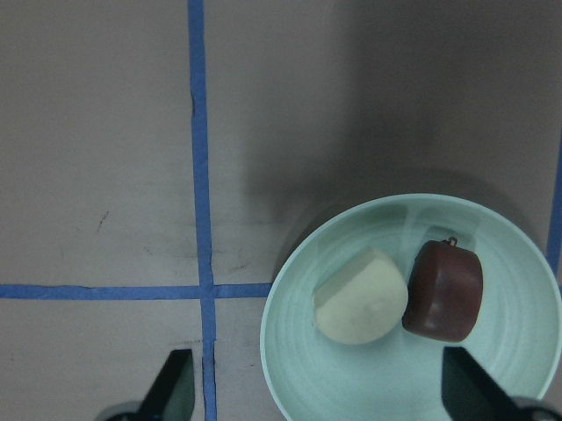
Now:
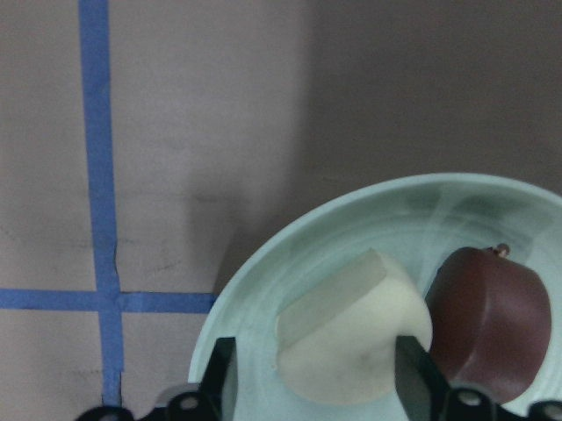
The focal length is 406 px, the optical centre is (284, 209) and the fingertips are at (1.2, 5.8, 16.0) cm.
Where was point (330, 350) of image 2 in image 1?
[346, 305]
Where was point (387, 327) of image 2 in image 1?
[379, 289]
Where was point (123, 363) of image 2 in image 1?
[215, 334]
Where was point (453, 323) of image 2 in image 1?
[422, 288]
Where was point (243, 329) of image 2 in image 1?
[292, 305]
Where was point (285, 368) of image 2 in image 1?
[320, 320]
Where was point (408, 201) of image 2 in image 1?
[388, 213]
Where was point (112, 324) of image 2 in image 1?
[209, 307]
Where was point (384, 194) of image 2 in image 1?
[371, 208]
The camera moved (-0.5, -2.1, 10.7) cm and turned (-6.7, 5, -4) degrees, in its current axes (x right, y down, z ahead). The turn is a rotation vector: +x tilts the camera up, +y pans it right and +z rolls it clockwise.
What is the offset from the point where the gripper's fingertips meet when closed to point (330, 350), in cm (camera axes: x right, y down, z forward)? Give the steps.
Same point in image 1: (346, 305)
Lens distortion: small
Corrected for the turn = (346, 305) rotated by (6.7, -5, 4) degrees = (304, 258)
Disparity in y = 258 − 350 = -92 px
Pixels from centre = 258 − 209 = 49 px
Depth = (focal length × move down − pixels from centre × move ahead) ÷ disparity = (406 × (-2.1) − 49 × 10.7) ÷ (-92) = (-852.6 − 524.3) ÷ (-92) = -1376.9 ÷ (-92) = 15.0 cm
Right of the camera = (x − centre x) × depth ÷ focal length = (330 − 284) × 15.0 ÷ 406 = 1.7 cm
Down from the camera = (y − centre y) × depth ÷ focal length = (350 − 209) × 15.0 ÷ 406 = 5.2 cm
Offset = (right, down, depth) − fingertips = (1.7, 5.2, 15.0) − (1.2, 5.8, 16.0) = (0.5, -0.6, -1.0) cm
Would the fingertips close on that exact spot? yes
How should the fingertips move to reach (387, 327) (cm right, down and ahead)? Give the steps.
Same point in image 1: (379, 289)
Lens distortion: small
Corrected for the turn = (379, 289) rotated by (6.7, -5, 4) degrees = (337, 245)
Disparity in y = 245 − 327 = -82 px
Pixels from centre = 245 − 209 = 36 px
Depth = (focal length × move down − pixels from centre × move ahead) ÷ disparity = (406 × (-2.1) − 36 × 10.7) ÷ (-82) = (-852.6 − 385.2) ÷ (-82) = -1237.8 ÷ (-82) = 15.1 cm
Right of the camera = (x − centre x) × depth ÷ focal length = (387 − 284) × 15.1 ÷ 406 = 3.8 cm
Down from the camera = (y − centre y) × depth ÷ focal length = (327 − 209) × 15.1 ÷ 406 = 4.4 cm
Offset = (right, down, depth) − fingertips = (3.8, 4.4, 15.1) − (1.2, 5.8, 16.0) = (2.6, -1.4, -0.9) cm
Would the fingertips close on that exact spot? maybe
